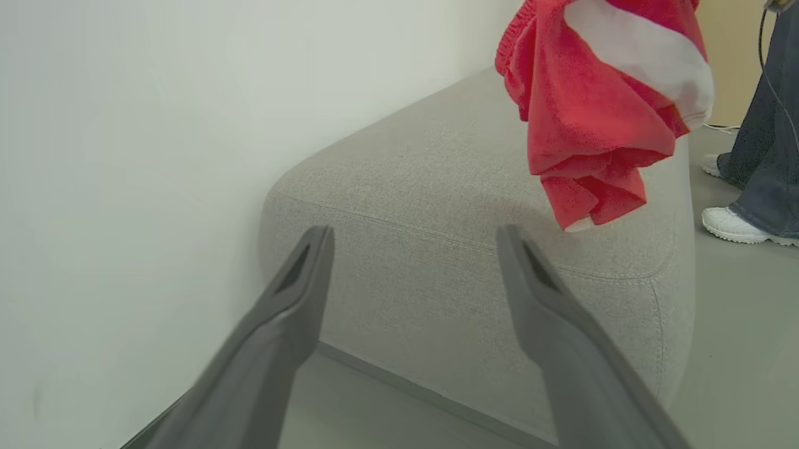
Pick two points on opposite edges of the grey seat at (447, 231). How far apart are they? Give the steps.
Physical size ≈ 50.8 cm
Edge pixels: (286, 175), (693, 317)
Size in the image = sqrt((693 - 286)^2 + (317 - 175)^2) = 431 px
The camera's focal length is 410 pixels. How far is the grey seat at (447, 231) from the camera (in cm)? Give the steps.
Distance = focal length * physical size / size in the image = 410 * 50.8 / 431 = 48.3 cm
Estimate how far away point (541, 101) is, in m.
0.225
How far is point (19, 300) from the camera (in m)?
0.390
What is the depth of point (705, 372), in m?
0.644
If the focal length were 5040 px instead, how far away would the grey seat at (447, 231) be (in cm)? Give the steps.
Distance = focal length * physical size / size in the image = 5040 * 50.8 / 431 = 594.0 cm
